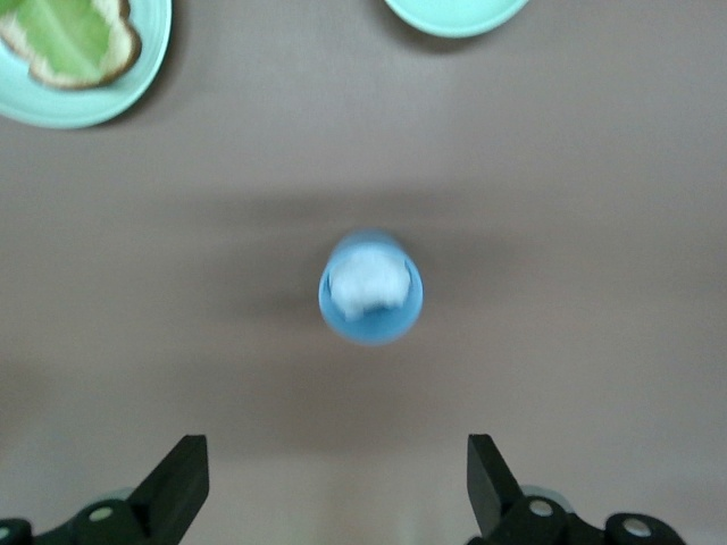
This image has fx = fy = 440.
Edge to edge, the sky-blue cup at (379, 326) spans 10 cm.
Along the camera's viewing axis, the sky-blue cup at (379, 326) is 38 cm out.
